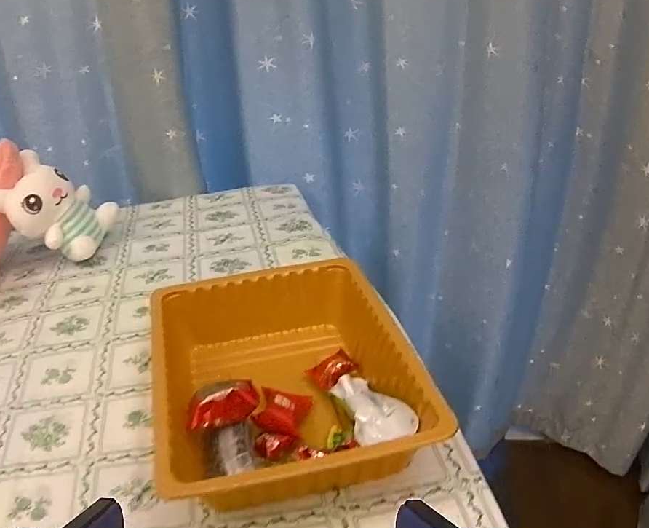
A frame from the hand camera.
For the log: distance between point (297, 213) and point (367, 148) in m?
0.253
For the log: distance between point (417, 440) and point (13, 393) in m?
0.418
For the log: distance between point (373, 119) and point (516, 497) in m?
0.972
How far from the camera would you say point (297, 213) is in m?
0.853
